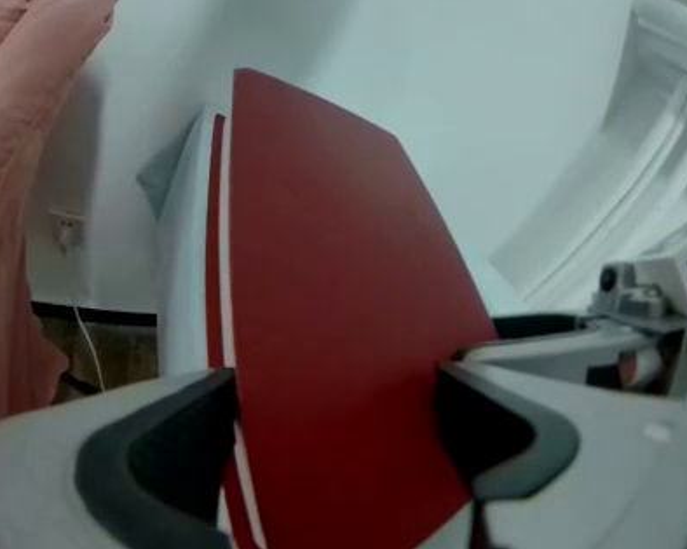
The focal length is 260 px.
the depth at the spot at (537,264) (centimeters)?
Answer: 130 cm.
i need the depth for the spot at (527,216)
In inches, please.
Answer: 51 in.
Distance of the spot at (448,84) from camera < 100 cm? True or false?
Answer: True.
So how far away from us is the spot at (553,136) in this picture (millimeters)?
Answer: 866 mm.
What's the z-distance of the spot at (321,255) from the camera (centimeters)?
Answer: 11 cm.
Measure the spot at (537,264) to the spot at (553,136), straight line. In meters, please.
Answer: 0.71 m.
